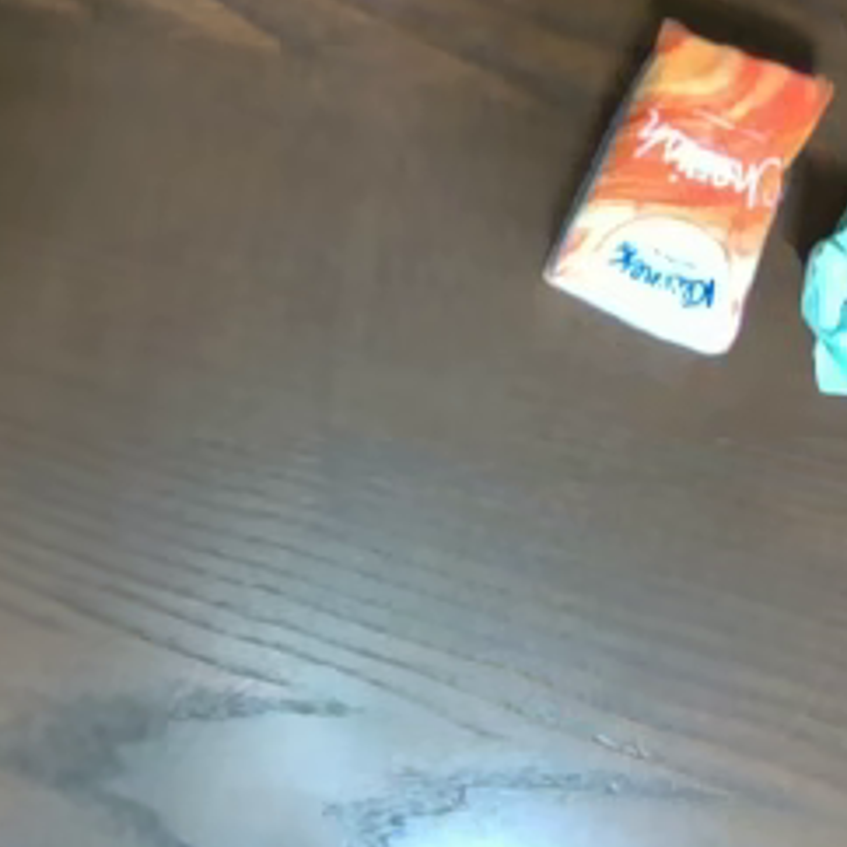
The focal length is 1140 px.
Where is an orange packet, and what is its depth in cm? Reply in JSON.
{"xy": [659, 250], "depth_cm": 28.6}
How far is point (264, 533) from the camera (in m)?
0.332
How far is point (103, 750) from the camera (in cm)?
33.8
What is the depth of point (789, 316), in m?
0.317
